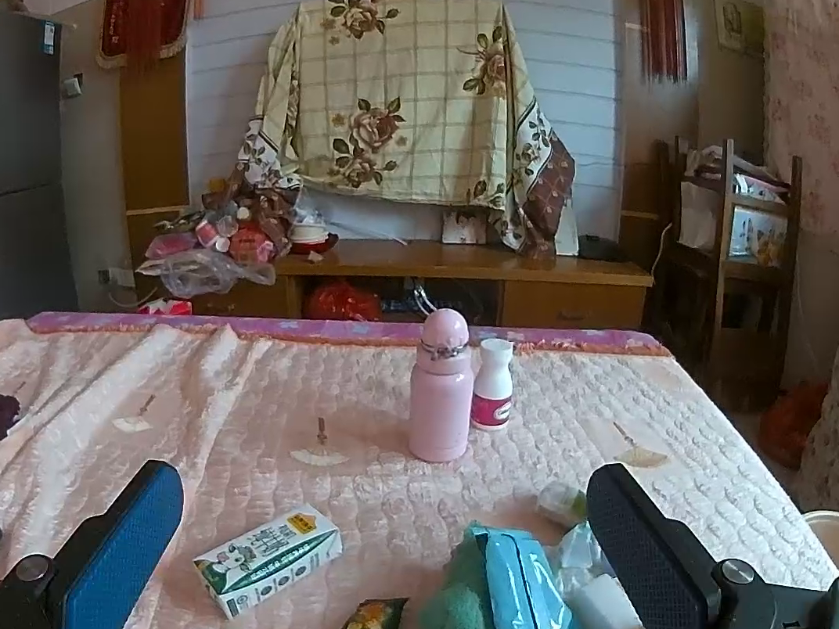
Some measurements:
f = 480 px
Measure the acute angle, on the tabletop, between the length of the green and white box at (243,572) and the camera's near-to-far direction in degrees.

44

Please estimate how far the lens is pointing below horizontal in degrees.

20

